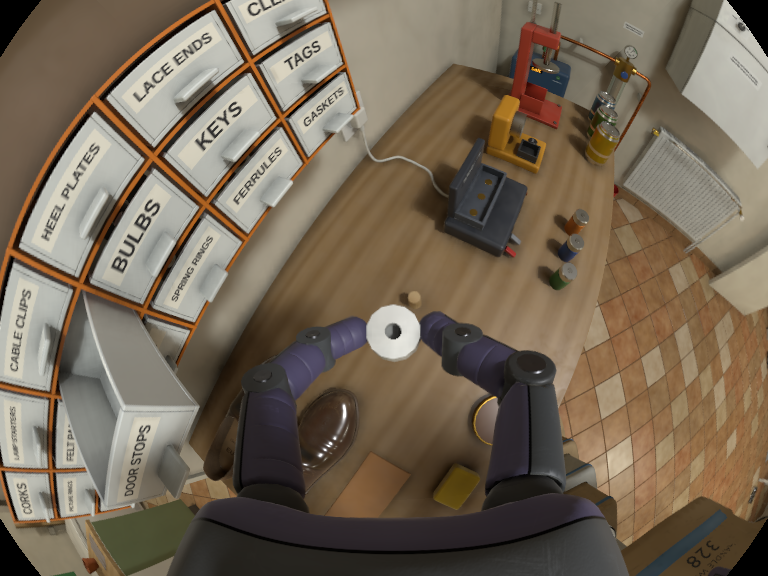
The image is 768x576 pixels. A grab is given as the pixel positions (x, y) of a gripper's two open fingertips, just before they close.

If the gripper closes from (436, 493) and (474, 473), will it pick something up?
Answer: No

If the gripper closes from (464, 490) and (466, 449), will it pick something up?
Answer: No

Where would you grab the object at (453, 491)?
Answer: [[431, 479], [475, 492]]

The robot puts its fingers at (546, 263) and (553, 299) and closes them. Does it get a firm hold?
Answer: No

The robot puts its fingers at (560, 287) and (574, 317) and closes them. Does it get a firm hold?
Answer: No

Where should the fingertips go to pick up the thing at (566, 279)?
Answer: [[553, 265], [570, 289]]

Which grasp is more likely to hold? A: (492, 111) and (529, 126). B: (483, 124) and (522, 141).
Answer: A

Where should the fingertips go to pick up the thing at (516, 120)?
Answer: [[489, 118], [528, 123]]

